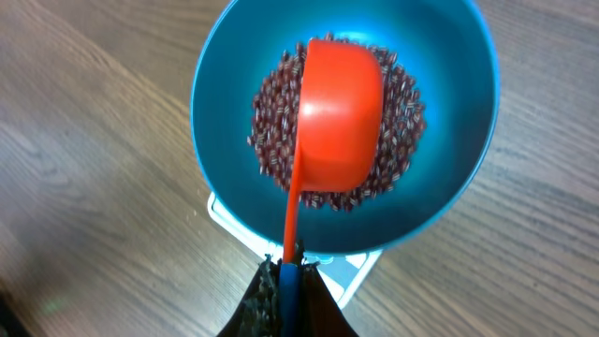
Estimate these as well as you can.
I want to know how far the spot at pixel <96, 36> is from the camera. Answer in millimeters. A rough figure will do. Format: JSON
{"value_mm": 363}
How far away from the viewer does the spot at pixel <129, 85> sit, in millimeters? A rough figure will do. Format: JSON
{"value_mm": 344}
What depth would a depth sensor at the camera report for the scoop at <342, 112>, in millimeters? A rough figure will do. Format: JSON
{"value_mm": 110}
Could you estimate how far the beans at <404, 104> is from the camera, in millimeters? A rough figure will do. Format: JSON
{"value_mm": 202}
From this vantage point, how far off is the spot at pixel <219, 261>, in millimeters? A rough figure will do. Format: JSON
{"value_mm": 300}
Depth to the spot at pixel <109, 258>, please. Answer in millimeters. A rough figure will do. Format: JSON
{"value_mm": 350}
Which of the spot at pixel <82, 124> and the spot at pixel <411, 143> is at the front, depth-wise? Format: JSON
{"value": "spot at pixel <411, 143>"}
Estimate how far from the lens the spot at pixel <48, 122> is. Answer in millimeters. A rough figure will do. Format: JSON
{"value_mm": 390}
